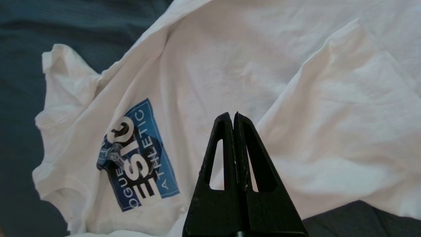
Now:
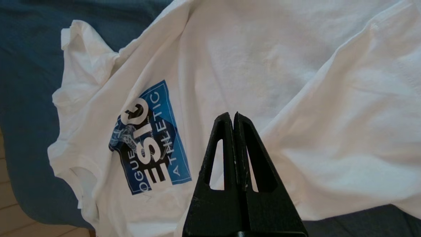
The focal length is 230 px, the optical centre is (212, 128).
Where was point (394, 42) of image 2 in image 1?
[349, 57]
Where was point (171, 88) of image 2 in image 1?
[155, 105]
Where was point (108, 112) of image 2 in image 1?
[94, 132]
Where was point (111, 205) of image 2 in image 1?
[101, 224]
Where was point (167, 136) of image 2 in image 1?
[153, 151]
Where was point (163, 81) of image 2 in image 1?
[147, 99]
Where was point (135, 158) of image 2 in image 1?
[123, 175]
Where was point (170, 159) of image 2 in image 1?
[158, 174]
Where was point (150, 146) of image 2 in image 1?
[137, 162]
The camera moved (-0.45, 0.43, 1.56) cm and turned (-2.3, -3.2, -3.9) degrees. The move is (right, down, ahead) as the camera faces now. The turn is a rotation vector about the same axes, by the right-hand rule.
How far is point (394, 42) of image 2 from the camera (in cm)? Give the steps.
Match in image 1: (349, 57)
Lens distortion: small
With the camera's turn undone = (349, 57) rotated by (2.3, 3.2, 3.9) degrees = (374, 54)
Shift in x = 374 - 394 = -20 px
Pixels from centre = 374 - 212 = 162 px
Depth = (focal length * move right - pixels from centre * move ahead) / shift = (230 * (-0.45) - 162 * 1.56) / (-20) = (-103.5 - 252.72) / (-20) = -356.22 / (-20) = 17.8 cm
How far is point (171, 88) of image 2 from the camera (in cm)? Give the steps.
Match in image 1: (155, 105)
Lens distortion: small
With the camera's turn undone = (155, 105) rotated by (2.3, 3.2, 3.9) degrees = (170, 93)
Shift in y = 93 - 88 = 5 px, too small to triangulate
Depth ~ 30.2 cm
